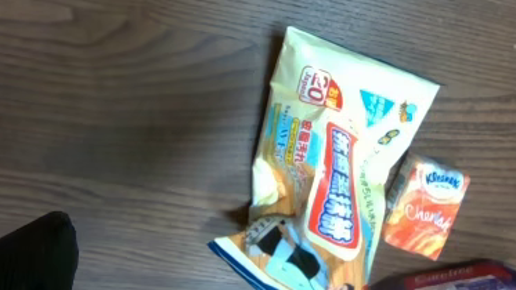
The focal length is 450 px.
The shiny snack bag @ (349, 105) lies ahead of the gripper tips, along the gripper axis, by 8.3 inches.
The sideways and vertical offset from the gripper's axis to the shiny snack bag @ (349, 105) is 1.2 inches to the right and 3.3 inches down.
